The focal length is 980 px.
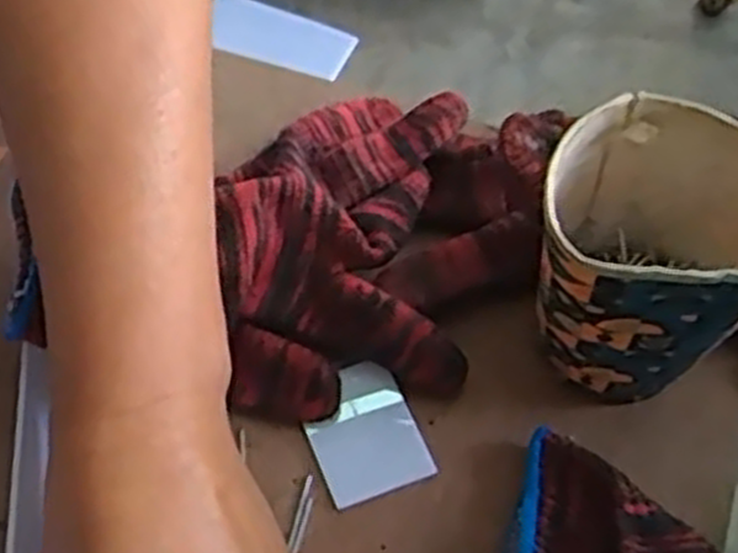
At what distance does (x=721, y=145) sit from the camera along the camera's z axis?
328 mm

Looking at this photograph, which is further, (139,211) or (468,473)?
(468,473)

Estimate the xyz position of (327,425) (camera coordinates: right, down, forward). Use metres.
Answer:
(-0.016, 0.055, 0.358)

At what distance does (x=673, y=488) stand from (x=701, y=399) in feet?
0.115

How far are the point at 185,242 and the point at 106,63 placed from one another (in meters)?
0.058

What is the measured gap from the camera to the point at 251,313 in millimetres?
369

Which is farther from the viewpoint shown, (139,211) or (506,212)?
(506,212)

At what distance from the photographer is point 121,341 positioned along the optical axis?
0.279m

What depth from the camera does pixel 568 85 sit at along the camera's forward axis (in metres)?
0.475

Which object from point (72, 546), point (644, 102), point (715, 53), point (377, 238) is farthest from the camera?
point (715, 53)

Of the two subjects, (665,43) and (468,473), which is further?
(665,43)

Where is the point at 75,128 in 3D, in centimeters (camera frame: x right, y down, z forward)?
(-8.5, -4.3, 27.7)

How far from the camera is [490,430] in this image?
365 mm

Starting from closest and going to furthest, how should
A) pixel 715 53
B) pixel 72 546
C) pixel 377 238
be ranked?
pixel 72 546
pixel 377 238
pixel 715 53

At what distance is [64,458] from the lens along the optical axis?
28.4 centimetres

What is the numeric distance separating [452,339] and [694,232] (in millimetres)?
91

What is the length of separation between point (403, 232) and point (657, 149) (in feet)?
0.315

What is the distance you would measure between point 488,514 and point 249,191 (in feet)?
0.479

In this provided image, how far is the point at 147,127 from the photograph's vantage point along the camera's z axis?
0.280 metres

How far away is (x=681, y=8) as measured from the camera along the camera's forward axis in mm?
502

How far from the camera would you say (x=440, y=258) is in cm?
38.0

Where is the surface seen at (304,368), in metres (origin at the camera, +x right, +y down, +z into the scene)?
(-0.024, 0.034, 0.360)

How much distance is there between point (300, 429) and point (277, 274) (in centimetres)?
5.9
